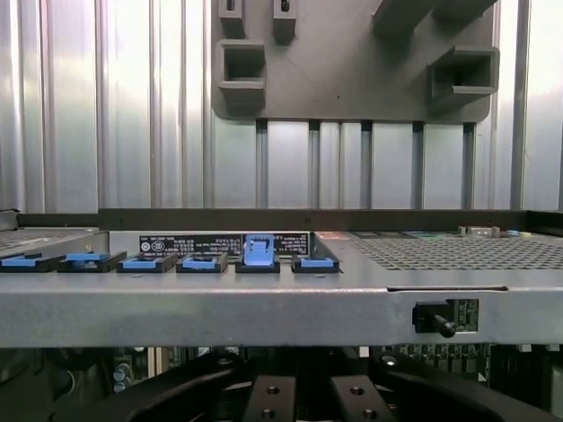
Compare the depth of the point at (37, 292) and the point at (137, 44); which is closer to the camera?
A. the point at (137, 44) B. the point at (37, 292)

B

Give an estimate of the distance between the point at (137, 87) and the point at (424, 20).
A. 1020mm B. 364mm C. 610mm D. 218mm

D

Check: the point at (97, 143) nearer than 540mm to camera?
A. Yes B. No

A

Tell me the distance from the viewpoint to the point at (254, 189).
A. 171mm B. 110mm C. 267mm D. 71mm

C

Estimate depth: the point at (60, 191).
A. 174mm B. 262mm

B

